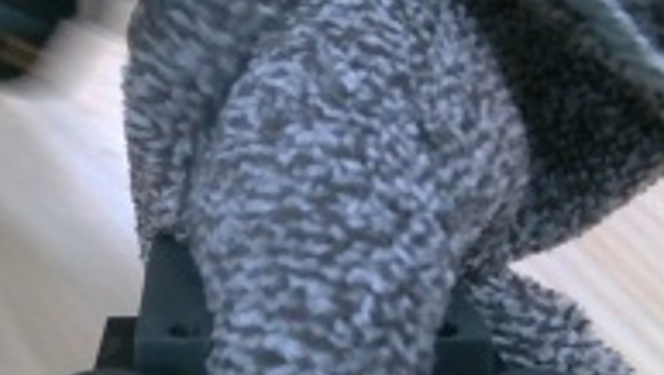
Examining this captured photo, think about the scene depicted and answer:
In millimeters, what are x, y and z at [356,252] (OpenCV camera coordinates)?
(2, 6, 74)

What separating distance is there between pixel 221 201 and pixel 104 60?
0.155 metres

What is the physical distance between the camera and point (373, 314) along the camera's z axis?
7.1 cm

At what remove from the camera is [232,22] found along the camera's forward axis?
0.088 m

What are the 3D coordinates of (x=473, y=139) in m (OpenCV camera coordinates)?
(0.015, -0.005, 0.087)

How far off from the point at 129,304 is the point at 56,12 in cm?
10.8

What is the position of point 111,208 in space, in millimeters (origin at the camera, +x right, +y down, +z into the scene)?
(-58, 5, 191)

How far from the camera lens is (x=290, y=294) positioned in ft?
0.234

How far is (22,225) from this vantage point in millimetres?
186

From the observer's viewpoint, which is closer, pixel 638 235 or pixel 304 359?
pixel 304 359

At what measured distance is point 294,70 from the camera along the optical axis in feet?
0.271

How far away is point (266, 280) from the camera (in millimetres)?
73

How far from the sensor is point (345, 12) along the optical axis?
0.279 ft

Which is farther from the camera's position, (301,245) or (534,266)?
(534,266)

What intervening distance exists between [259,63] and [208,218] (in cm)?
1.9

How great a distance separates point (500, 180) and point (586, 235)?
0.115m

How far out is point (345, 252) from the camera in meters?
0.074

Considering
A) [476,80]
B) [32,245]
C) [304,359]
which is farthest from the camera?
[32,245]

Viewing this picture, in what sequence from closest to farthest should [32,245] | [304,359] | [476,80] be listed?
[304,359] → [476,80] → [32,245]

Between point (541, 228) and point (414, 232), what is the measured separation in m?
0.038

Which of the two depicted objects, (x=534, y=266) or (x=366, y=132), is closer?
(x=366, y=132)

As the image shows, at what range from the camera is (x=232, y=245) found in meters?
0.076
